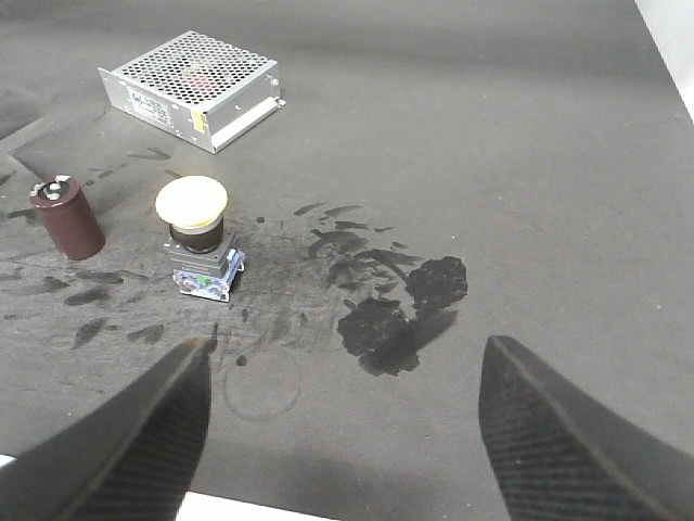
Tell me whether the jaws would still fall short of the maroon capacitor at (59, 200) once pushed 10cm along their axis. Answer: yes
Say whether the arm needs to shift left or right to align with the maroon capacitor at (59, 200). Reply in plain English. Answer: To center on the maroon capacitor at (59, 200), the arm must translate left.
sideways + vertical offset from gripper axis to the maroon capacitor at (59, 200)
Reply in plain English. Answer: Aligning the claw with the maroon capacitor at (59, 200) in the gripper frame takes 17.5cm left and 2.5cm down.
